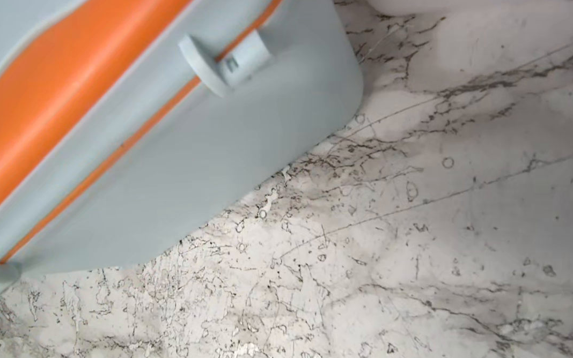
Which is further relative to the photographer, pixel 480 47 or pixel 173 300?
pixel 173 300

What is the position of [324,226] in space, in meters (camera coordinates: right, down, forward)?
(0.023, 0.029, 0.228)

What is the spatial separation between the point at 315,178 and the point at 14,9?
169 mm

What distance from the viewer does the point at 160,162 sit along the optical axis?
0.136 meters

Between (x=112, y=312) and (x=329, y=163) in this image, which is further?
(x=112, y=312)

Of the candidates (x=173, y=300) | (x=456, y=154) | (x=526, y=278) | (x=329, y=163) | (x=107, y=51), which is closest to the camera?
(x=107, y=51)

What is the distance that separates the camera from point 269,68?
0.121 meters

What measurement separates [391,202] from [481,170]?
0.046 m

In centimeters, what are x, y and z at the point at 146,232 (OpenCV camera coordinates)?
(-8.5, 3.0, 20.6)

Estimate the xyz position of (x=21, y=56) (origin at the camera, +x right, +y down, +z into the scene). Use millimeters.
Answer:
(-82, -35, 107)

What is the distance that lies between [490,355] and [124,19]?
0.690ft

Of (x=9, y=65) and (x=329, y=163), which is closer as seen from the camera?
(x=9, y=65)

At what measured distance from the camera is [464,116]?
0.210 meters

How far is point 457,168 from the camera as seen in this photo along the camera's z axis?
0.677 ft

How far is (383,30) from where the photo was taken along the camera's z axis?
235 millimetres

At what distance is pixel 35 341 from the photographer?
1.046ft

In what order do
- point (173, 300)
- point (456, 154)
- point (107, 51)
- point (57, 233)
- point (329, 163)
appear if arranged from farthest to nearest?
point (173, 300) → point (329, 163) → point (456, 154) → point (57, 233) → point (107, 51)

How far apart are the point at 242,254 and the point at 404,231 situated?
0.348ft

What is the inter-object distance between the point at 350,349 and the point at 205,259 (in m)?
0.115

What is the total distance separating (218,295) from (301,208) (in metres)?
0.085

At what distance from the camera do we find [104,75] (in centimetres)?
9.5

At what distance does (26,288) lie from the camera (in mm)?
334

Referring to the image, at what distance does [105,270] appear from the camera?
0.293 metres
